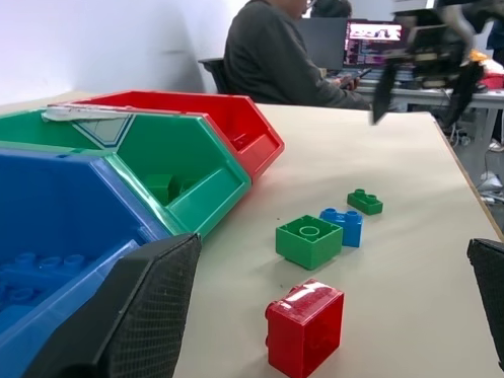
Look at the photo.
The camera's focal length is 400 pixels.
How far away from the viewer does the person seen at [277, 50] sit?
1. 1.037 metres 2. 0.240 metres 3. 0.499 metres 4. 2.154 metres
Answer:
1. 1.037 metres
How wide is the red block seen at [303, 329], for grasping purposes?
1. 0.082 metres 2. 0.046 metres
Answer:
2. 0.046 metres
